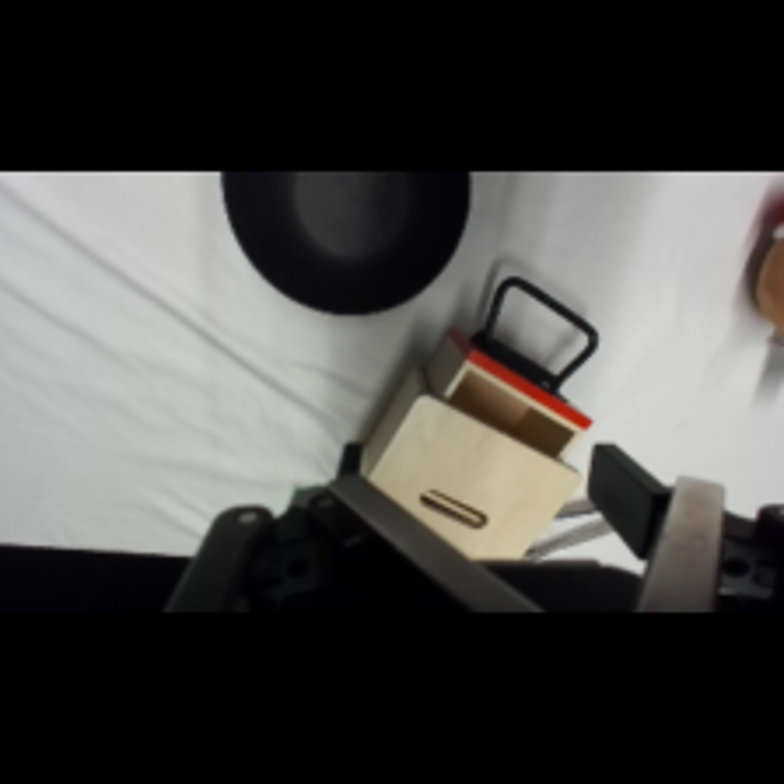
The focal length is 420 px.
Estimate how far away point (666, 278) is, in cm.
39.4
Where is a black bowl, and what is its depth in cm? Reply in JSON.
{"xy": [348, 243], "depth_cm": 37.7}
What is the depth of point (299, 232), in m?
0.370
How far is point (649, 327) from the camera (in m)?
0.412
